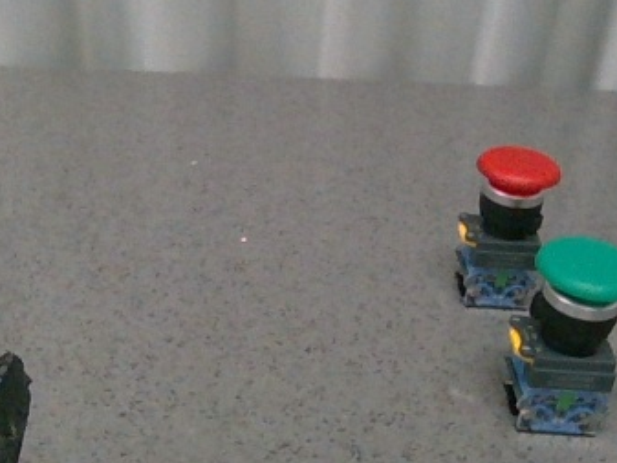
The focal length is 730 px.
With the gripper fingers opening to 20 millimeters, is the red cap at pixel (522, 172) narrow enough to fit between them? Answer yes or no.
Answer:
No
Toward the green-capped button in the image: is the red cap at pixel (522, 172) moved up or down?
Answer:
Down
